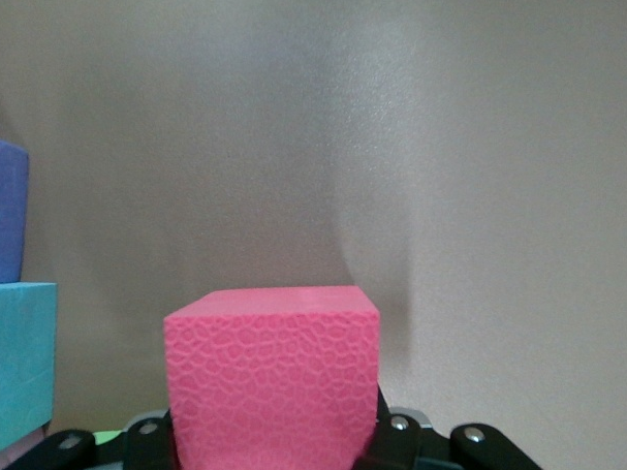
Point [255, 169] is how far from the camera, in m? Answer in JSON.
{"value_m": 0.177}
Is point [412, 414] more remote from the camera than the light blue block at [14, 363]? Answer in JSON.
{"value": false}
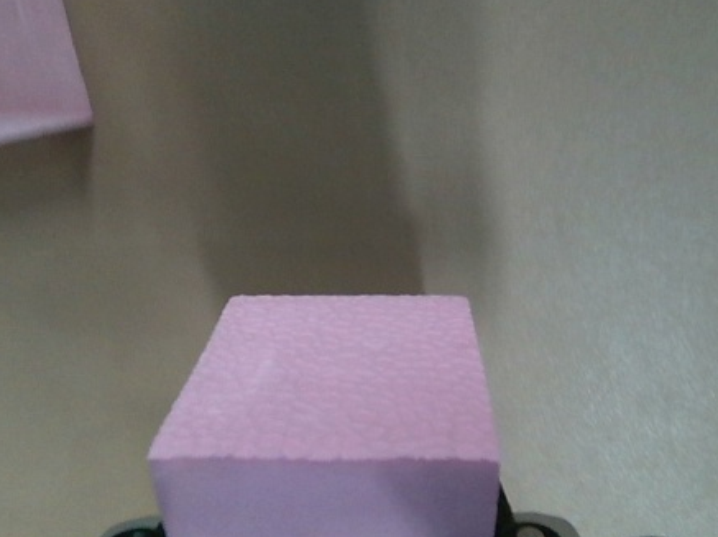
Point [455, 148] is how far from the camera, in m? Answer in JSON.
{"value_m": 0.195}
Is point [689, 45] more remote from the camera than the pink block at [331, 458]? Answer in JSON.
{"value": true}
